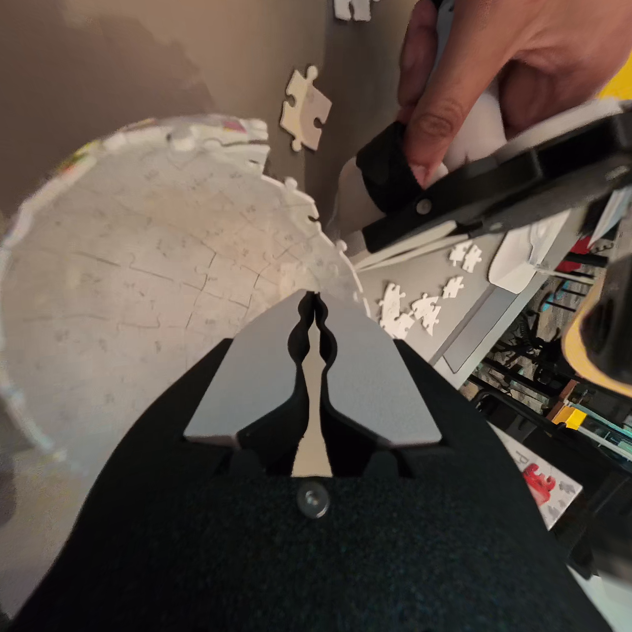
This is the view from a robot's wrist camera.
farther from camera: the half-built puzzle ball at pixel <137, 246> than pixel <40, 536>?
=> no
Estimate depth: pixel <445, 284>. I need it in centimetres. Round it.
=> 32 cm from the camera.
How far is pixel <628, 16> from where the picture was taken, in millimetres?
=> I'd say 88 mm.
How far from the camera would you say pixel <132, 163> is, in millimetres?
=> The depth is 85 mm.
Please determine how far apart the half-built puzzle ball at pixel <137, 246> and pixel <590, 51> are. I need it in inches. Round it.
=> That's roughly 8 in.
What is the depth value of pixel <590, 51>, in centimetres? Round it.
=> 9 cm.
